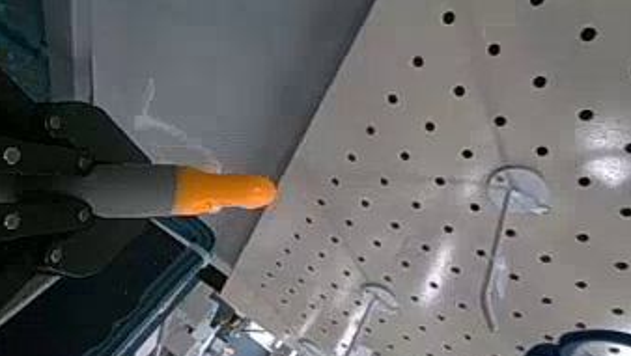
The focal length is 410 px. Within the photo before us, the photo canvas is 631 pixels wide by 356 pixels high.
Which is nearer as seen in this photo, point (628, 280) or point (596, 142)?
point (596, 142)

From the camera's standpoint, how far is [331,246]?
14.31 inches

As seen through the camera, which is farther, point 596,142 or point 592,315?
point 592,315

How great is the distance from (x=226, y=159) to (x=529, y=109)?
293 mm

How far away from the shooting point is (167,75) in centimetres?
39.8

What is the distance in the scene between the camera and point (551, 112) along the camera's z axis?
0.215m

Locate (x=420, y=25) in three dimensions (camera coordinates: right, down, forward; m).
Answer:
(0.058, -0.084, 0.224)

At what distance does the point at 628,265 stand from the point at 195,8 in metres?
0.358

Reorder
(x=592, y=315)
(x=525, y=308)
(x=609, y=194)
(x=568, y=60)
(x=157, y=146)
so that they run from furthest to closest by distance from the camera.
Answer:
(x=157, y=146) → (x=525, y=308) → (x=592, y=315) → (x=609, y=194) → (x=568, y=60)

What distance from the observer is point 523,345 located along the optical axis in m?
0.318

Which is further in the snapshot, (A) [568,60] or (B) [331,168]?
(B) [331,168]

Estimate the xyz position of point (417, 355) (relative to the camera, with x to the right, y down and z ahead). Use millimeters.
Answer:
(102, 178, 397)

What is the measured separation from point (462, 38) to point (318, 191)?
6.37 inches

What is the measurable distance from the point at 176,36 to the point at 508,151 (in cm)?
28.9

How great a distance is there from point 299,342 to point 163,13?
39.2 centimetres

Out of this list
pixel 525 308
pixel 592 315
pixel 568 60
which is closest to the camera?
pixel 568 60

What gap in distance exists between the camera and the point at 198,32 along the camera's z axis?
1.140ft

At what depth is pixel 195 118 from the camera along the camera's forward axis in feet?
1.357

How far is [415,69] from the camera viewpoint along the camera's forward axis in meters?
0.238

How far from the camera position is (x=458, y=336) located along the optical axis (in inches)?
13.82

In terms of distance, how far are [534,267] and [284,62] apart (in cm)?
23.6

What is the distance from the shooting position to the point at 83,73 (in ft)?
0.746

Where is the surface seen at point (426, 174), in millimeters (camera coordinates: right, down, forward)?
(75, -2, 273)
